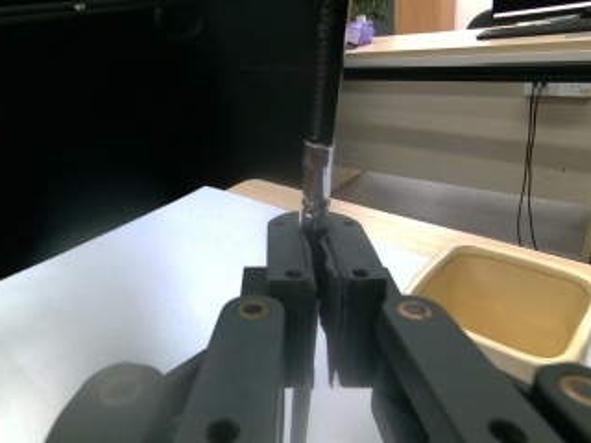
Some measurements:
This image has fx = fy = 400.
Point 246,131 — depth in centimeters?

Its depth is about 161.3 centimeters.

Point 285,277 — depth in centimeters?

Its depth is about 7.9 centimeters.

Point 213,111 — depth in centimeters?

Its depth is about 160.3 centimeters.

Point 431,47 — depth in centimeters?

Its depth is about 138.6 centimeters.

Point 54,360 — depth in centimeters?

Its depth is about 35.4 centimeters.

